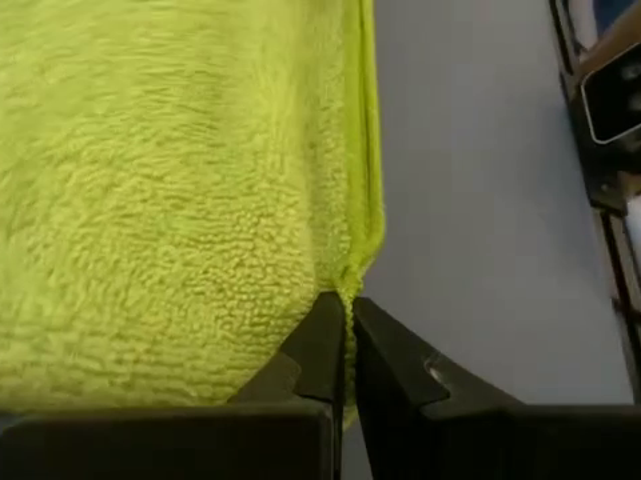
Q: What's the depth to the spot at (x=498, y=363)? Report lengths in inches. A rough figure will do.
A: 6 inches
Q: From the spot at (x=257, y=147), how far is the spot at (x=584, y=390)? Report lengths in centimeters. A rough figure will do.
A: 14 centimeters
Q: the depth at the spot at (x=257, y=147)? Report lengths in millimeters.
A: 126 millimeters
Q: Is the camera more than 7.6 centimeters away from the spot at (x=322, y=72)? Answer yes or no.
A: yes
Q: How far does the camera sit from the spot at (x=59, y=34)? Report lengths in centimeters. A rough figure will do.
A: 11 centimeters
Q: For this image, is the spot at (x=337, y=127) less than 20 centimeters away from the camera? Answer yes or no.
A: yes
